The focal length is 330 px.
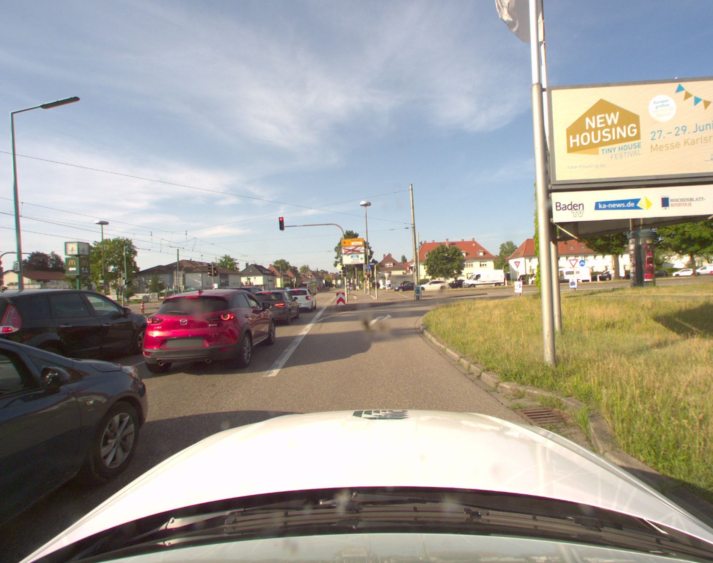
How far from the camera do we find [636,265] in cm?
2438

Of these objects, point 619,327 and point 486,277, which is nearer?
point 619,327

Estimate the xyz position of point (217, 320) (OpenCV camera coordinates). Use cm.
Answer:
(-245, 68, 614)

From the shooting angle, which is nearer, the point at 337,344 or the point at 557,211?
the point at 557,211

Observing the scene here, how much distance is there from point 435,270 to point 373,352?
207ft

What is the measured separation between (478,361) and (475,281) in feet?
141

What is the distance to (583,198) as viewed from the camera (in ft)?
16.4

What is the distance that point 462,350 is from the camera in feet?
21.8

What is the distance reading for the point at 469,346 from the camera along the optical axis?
6795 mm

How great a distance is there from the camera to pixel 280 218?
97.2ft

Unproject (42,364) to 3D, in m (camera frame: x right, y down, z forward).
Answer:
(-2.35, 0.62, 2.67)

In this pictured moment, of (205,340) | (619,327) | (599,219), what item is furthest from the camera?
(619,327)

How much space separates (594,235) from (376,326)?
7405mm

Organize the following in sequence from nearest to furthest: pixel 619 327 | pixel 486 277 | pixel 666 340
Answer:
pixel 666 340, pixel 619 327, pixel 486 277

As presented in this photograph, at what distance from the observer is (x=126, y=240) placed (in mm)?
80617

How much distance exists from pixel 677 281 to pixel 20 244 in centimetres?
3455

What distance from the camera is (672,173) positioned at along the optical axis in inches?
193

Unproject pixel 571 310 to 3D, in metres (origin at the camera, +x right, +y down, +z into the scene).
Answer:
(8.05, 1.10, 12.03)

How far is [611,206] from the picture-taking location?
4.99 meters

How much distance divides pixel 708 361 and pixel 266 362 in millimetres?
7747

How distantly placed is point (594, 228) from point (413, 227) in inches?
856

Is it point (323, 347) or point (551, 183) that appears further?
point (323, 347)

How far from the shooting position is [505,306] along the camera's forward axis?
15817mm
